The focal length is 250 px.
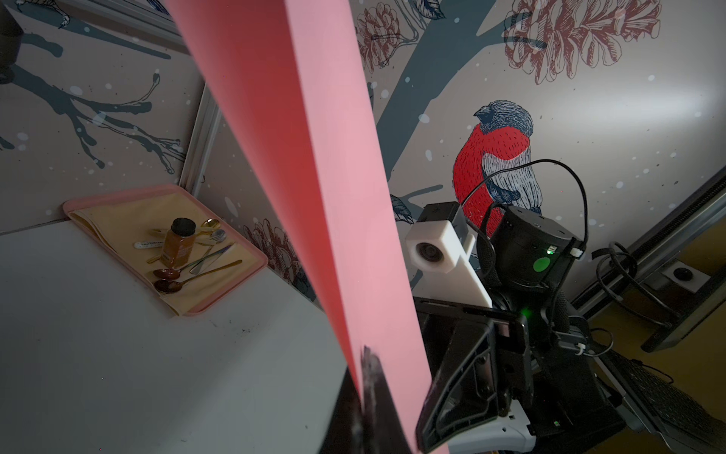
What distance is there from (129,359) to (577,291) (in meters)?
0.890

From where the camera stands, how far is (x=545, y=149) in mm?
526

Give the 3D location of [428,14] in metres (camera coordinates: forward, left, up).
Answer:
(0.517, -0.137, 0.394)

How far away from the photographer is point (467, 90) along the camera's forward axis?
0.535 metres

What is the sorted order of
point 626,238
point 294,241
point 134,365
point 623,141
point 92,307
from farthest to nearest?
point 626,238
point 623,141
point 92,307
point 134,365
point 294,241

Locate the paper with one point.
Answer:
(314,157)

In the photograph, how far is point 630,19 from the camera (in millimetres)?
439

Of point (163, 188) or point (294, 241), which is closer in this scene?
point (294, 241)

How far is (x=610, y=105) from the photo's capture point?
0.478 meters

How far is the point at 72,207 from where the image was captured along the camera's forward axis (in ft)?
1.789

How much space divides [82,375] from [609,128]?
972 mm

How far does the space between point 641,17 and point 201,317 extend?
96.7 cm

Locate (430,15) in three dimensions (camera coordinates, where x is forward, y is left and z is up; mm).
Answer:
(516, -141, 391)

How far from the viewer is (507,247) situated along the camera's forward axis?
25.1 cm

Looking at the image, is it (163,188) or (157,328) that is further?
(163,188)

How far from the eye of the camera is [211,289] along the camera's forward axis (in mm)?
585

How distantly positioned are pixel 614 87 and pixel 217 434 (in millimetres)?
890

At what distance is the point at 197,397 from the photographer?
43.0 centimetres
